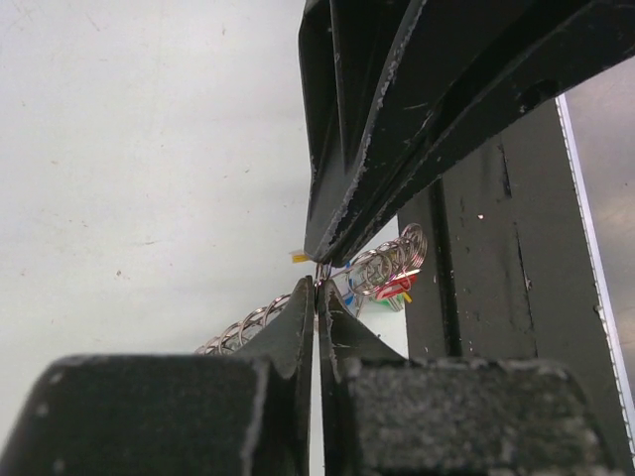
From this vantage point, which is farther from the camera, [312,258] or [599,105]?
[599,105]

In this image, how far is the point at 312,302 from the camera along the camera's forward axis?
0.117 metres

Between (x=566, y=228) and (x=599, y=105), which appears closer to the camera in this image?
(x=566, y=228)

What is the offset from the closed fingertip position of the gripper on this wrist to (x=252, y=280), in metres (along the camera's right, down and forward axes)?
(-0.058, 0.016, 0.188)

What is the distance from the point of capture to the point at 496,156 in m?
0.349

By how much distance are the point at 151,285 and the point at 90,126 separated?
17.9 cm

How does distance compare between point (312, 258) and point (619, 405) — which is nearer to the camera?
point (312, 258)

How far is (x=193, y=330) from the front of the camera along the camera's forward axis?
32.8 cm

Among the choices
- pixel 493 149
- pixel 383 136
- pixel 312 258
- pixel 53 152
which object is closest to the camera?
pixel 383 136

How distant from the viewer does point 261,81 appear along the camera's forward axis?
38.8 centimetres

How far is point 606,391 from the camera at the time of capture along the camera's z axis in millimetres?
296

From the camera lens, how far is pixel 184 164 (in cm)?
36.8

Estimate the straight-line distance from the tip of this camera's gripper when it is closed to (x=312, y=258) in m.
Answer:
0.018

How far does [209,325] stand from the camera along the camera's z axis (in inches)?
12.93

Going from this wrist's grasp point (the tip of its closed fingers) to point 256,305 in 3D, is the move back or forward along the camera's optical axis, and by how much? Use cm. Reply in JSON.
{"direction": "forward", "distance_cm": 18.2}

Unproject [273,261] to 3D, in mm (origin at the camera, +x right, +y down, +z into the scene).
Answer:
(-42, 18, 340)

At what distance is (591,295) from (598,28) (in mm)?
308

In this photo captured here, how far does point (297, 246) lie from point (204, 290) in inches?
3.49

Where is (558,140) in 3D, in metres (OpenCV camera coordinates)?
(0.216, -0.092, 0.350)

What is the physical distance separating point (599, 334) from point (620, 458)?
89 millimetres

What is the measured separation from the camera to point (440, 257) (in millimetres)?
332

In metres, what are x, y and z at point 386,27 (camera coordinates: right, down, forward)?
(0.016, -0.053, 0.095)

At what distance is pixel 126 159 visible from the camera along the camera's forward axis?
1.221 ft

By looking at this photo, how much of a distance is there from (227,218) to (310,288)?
23.9cm

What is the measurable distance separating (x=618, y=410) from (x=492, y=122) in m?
0.317

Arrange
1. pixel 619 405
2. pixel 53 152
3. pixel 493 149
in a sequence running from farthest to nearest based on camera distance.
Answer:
pixel 53 152 > pixel 493 149 > pixel 619 405

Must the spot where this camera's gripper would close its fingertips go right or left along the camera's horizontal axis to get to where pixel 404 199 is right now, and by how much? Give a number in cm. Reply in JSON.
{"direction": "right", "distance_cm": 2.5}
